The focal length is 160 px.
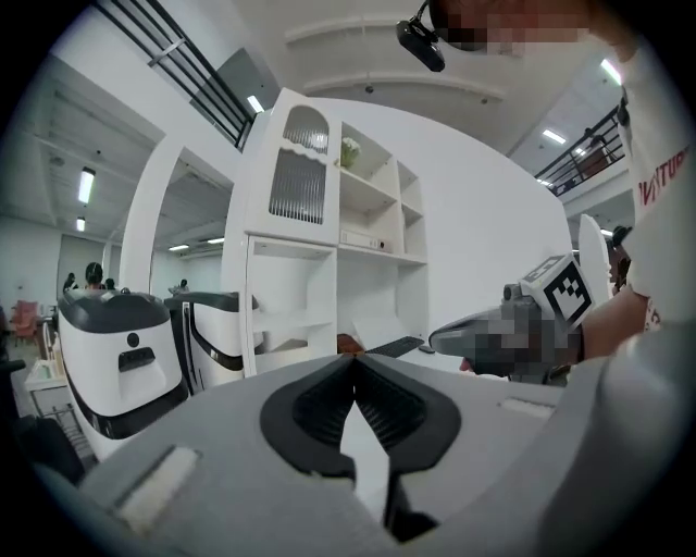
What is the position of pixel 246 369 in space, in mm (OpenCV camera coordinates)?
(-282, 257, 369)

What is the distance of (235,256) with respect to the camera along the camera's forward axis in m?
1.478

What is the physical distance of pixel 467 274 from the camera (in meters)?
0.827

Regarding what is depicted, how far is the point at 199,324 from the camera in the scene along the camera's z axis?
81.2 cm

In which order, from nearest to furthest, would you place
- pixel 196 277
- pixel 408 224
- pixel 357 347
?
pixel 357 347 → pixel 408 224 → pixel 196 277

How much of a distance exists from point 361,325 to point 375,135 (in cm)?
172.1

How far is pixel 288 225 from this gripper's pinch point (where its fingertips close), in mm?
435

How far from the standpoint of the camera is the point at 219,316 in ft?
2.793

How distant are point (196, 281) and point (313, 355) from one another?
6.324 metres

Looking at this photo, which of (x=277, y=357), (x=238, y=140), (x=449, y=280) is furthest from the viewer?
(x=238, y=140)

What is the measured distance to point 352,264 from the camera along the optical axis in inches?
49.38

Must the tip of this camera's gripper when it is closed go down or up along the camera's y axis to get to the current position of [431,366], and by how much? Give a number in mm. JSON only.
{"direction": "down", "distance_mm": 362}

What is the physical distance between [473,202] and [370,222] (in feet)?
2.197

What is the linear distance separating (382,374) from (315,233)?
48.2 centimetres

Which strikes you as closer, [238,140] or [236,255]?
[236,255]

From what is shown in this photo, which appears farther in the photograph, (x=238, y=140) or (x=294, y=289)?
(x=238, y=140)

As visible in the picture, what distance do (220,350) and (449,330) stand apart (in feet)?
3.973

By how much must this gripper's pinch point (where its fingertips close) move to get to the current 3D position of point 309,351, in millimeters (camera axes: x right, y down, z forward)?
(-190, 294, 584)

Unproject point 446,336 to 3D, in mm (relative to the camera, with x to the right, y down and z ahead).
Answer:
(112, 71, 168)

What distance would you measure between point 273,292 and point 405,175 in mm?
1381

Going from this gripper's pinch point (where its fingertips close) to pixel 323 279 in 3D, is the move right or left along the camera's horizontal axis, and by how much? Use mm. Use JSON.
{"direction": "left", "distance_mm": 104}

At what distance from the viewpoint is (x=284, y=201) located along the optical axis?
0.447m

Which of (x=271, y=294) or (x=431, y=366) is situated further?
(x=271, y=294)

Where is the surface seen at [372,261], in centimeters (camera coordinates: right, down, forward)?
(12.9, -7.8, 91.9)

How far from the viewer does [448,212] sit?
36.09 inches

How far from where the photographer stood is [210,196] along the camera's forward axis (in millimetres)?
2169

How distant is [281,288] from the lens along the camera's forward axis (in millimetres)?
1328
